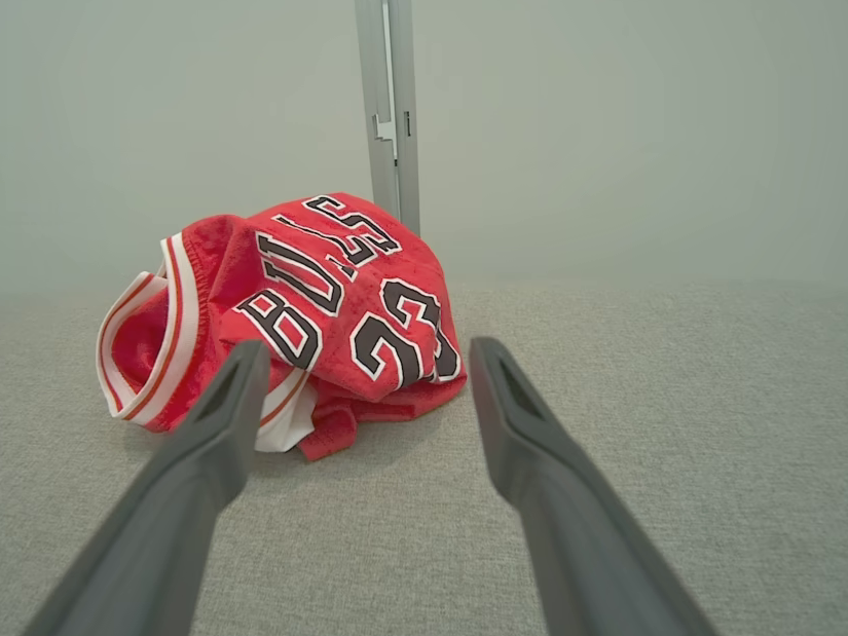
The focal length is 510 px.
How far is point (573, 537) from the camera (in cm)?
6.8
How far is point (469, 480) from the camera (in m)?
0.27
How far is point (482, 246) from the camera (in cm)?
80.9
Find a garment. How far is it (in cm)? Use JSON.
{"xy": [311, 276], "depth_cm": 26.5}
